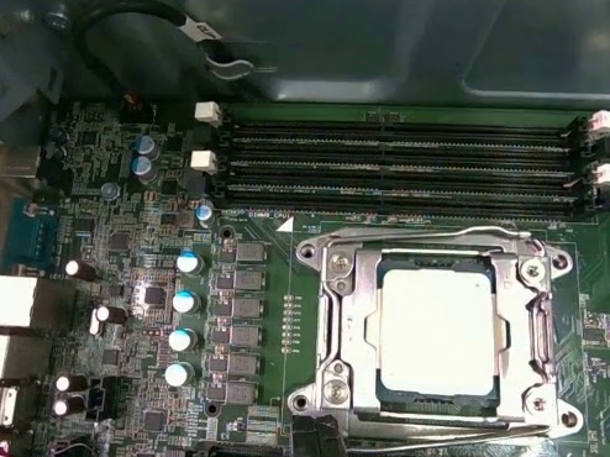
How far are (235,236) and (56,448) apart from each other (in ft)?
0.317

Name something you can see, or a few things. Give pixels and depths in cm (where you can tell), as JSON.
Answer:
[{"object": "thin wire lever", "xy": [447, 235]}, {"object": "cpu cover", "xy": [345, 308], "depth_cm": 17.7}]

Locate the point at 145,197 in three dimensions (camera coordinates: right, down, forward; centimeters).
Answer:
(-6.5, -1.3, 19.5)

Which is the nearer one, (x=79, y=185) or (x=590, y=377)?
(x=590, y=377)

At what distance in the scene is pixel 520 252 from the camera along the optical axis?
0.182m

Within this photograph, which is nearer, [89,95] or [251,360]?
[251,360]

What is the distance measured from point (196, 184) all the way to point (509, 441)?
142 mm

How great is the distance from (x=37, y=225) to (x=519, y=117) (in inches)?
7.68

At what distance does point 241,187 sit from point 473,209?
3.56 inches

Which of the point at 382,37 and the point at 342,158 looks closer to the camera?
the point at 382,37

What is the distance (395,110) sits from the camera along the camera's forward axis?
204 mm

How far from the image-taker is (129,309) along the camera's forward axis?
0.607 ft

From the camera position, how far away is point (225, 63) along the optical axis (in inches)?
7.26

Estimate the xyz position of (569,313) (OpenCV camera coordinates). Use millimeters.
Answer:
(97, 31, 181)

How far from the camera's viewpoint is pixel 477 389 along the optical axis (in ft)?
0.548

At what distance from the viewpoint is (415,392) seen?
167mm

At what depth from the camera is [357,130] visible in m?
0.197

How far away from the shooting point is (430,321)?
17.3 cm
